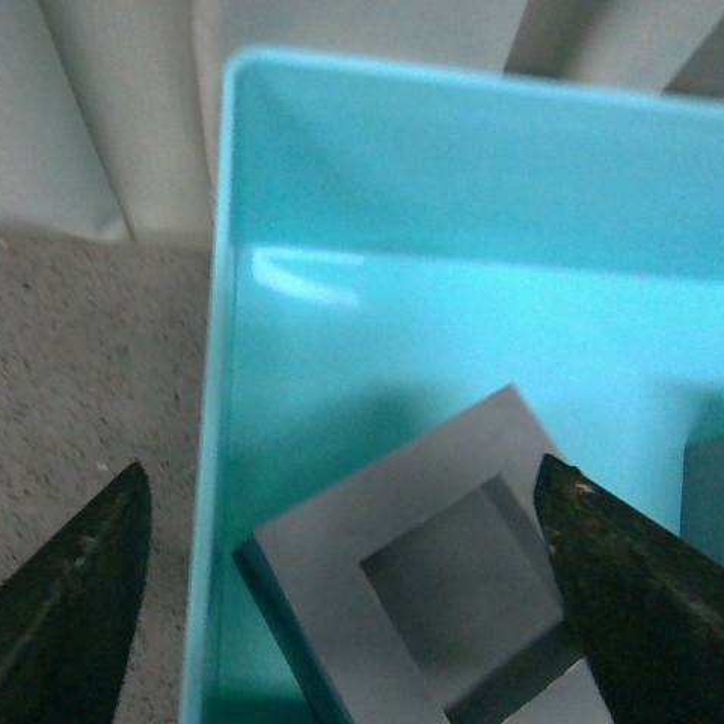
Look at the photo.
- Q: how far are the fingertips from the box at (438, 237), in mm? Number only.
= 203
